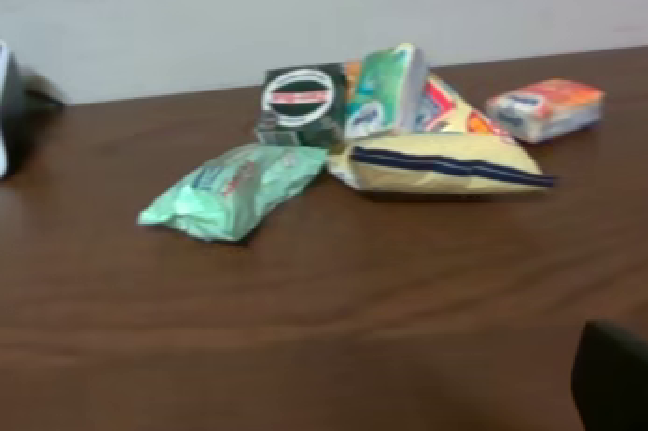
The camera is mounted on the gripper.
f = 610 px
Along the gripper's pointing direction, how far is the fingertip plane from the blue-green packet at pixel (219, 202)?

Roughly 27.1 cm.

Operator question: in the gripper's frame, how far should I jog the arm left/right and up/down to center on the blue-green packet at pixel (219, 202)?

Move the gripper 2.0 cm to the left and 10.7 cm down.

